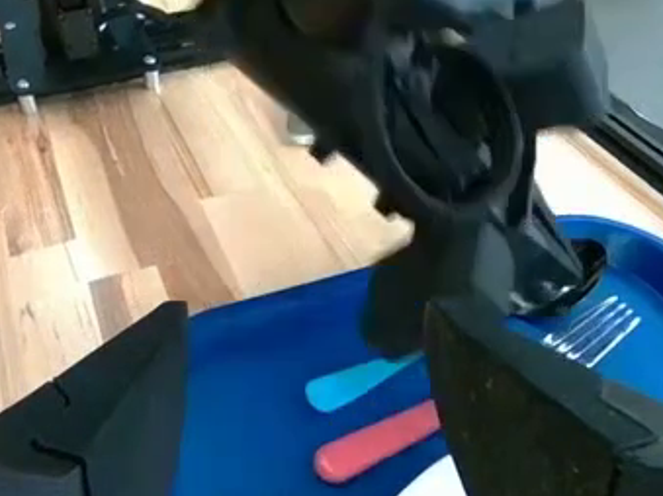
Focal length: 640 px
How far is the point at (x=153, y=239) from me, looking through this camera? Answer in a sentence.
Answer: I'd say 0.413 meters.
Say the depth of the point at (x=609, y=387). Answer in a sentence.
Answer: Its depth is about 0.078 meters.
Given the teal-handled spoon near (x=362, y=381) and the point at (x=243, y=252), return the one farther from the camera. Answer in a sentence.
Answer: The point at (x=243, y=252) is more distant.
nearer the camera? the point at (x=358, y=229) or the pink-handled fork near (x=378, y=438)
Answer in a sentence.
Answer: The closer one is the pink-handled fork near (x=378, y=438).
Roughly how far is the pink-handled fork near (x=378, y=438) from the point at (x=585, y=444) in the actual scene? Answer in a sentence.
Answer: My estimate is 0.269 meters.
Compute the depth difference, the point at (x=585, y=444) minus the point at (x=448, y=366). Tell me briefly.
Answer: Around -0.031 meters, I think.
